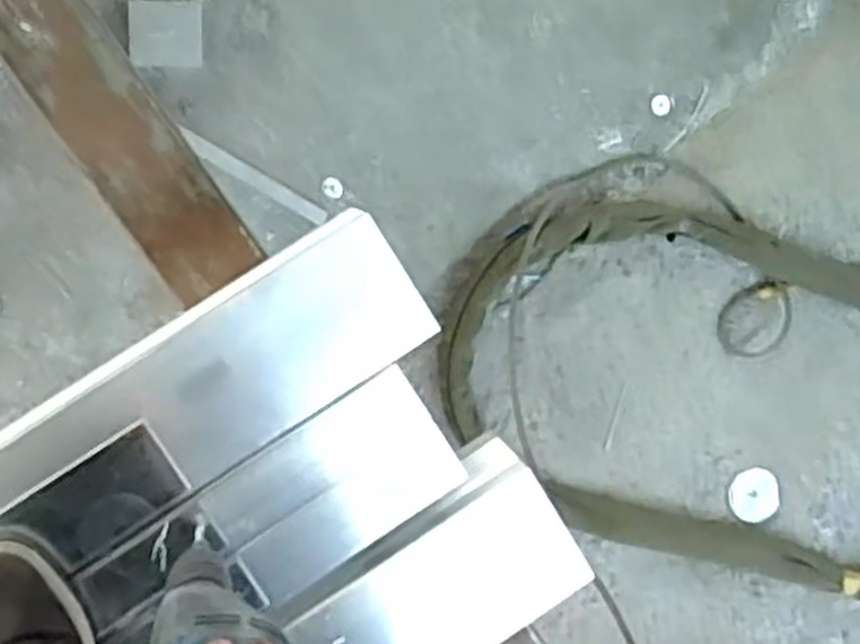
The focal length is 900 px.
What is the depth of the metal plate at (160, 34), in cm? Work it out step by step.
Edge pixels: (127, 34), (203, 34)
Physical span ≈ 9.4 cm
Span in the image = 203 - 127 = 76 px
Depth = focal length * physical span / span in the image = 900 * 9.4 / 76 = 111.3 cm
